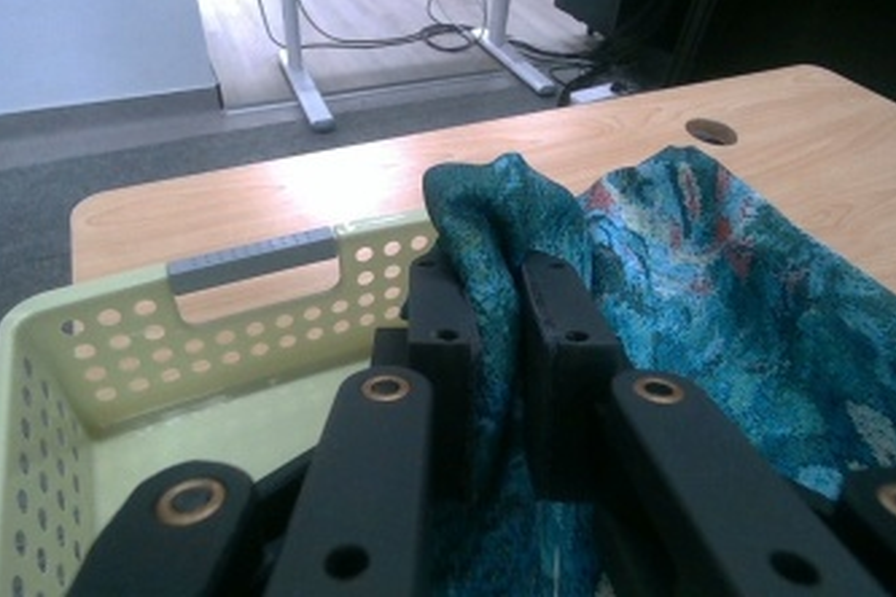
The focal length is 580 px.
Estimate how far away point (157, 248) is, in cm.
38.8
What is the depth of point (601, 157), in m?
0.509
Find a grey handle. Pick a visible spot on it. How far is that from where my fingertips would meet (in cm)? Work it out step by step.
Where the fingertips would meet: pixel (485, 307), depth ~ 11.2 cm
Grey handle: pixel (254, 259), depth ~ 27.1 cm
Ahead = object depth - fingertip depth = 27.1 - 11.2 = 15.9 cm
Right of the fingertips ~ -9.3 cm
Down from the fingertips ~ -1.3 cm
Straight-line distance = sqrt(ahead**2 + right**2 + down**2) = sqrt(15.9**2 + (-9.3)**2 + (-1.3)**2) = 18.5 cm
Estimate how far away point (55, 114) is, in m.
1.565
